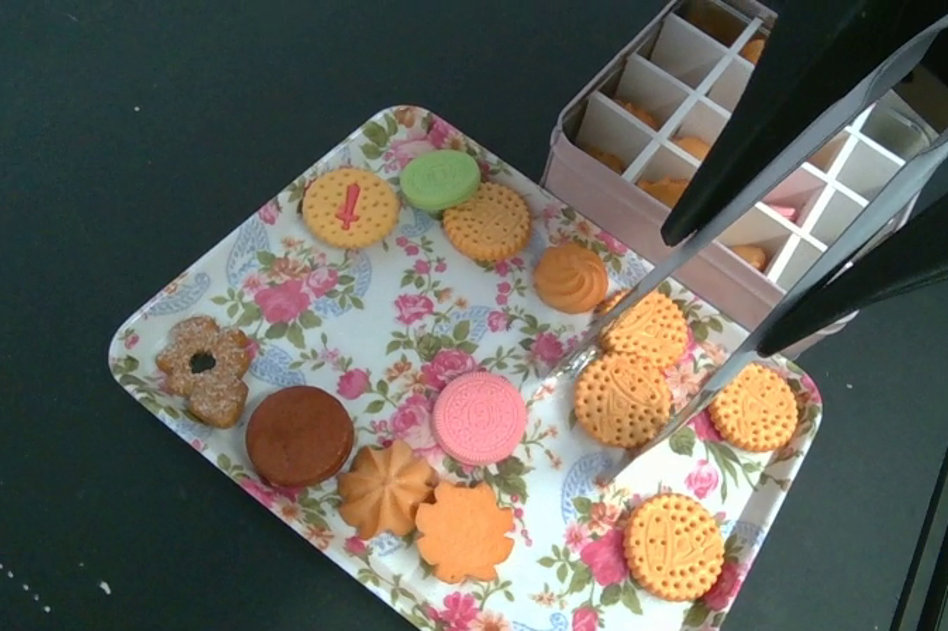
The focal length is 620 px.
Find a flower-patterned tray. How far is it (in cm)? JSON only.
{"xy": [385, 317], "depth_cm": 31.2}
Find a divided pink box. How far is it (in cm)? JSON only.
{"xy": [679, 71], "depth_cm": 38.3}
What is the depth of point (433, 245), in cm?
33.3
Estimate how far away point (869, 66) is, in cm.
13.7
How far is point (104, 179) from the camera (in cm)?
31.8
